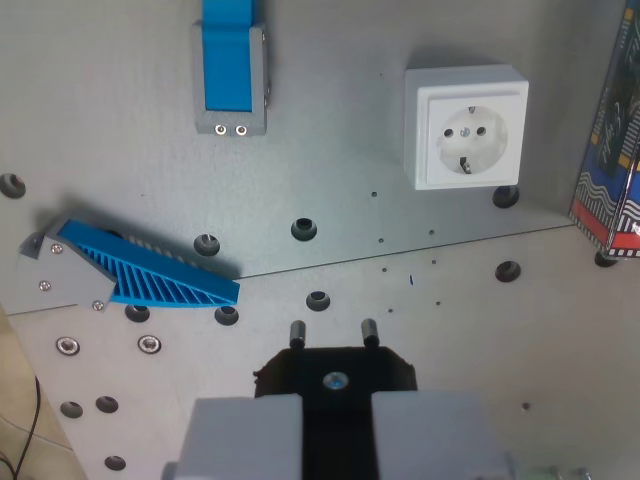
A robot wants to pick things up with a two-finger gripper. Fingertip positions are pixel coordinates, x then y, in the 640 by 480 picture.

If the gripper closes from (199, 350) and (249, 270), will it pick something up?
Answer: No

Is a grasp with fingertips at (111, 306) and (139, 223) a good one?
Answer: Yes

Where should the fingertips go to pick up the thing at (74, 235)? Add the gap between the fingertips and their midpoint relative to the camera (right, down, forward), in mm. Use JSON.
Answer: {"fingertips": [[124, 305], [148, 233]], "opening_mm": 64, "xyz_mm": [-133, 18, 431]}

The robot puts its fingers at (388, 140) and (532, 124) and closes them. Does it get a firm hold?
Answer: Yes

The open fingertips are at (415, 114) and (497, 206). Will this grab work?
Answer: No

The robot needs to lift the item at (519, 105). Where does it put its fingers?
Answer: [[391, 128], [528, 120]]

